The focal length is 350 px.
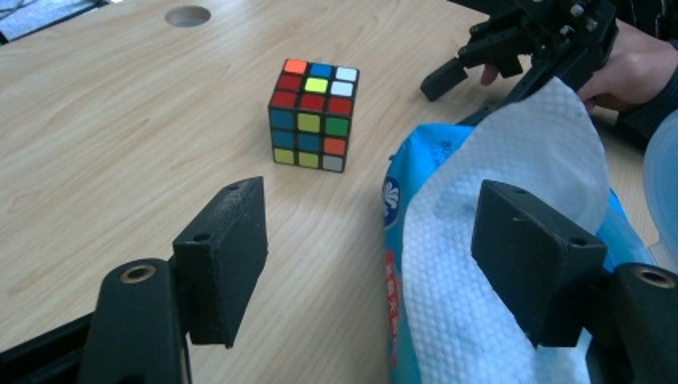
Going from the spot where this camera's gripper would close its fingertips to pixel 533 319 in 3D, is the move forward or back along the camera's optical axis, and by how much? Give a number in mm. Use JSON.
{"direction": "back", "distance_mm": 37}

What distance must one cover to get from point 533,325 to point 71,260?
0.249m

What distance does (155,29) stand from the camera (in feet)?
1.218

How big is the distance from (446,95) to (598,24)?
131mm

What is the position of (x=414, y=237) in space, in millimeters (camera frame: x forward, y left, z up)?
(158, -34, -20)

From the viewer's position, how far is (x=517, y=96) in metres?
0.254

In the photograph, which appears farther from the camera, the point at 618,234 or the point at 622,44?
the point at 622,44

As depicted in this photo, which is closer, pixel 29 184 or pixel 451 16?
pixel 29 184

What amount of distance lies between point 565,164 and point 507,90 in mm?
246

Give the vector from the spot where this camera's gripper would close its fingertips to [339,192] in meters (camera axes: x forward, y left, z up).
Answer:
(0.144, 0.009, 0.007)

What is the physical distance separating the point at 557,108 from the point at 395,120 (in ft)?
0.633

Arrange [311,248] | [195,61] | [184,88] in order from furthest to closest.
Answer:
[195,61] → [184,88] → [311,248]

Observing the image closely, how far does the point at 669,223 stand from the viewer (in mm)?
138

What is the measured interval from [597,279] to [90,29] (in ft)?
1.545

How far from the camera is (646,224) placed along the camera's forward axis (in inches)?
10.30

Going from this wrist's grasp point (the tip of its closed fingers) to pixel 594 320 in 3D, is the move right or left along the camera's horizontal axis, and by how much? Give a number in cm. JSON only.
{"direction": "right", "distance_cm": 4.1}

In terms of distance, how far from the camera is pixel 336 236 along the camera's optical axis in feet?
0.773

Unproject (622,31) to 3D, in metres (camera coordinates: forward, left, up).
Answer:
(0.254, -0.209, 0.119)

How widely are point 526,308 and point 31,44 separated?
467 millimetres

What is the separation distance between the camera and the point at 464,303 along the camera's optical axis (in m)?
0.141

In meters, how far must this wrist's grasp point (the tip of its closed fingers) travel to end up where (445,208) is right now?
0.064

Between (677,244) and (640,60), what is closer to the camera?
(677,244)

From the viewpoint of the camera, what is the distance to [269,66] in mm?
345

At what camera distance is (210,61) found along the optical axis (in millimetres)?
344

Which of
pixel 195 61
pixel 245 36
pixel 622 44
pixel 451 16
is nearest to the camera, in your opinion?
pixel 622 44

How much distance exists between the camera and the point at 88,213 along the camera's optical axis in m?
0.232

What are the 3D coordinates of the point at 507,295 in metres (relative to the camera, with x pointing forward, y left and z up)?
(0.087, -0.042, -0.026)
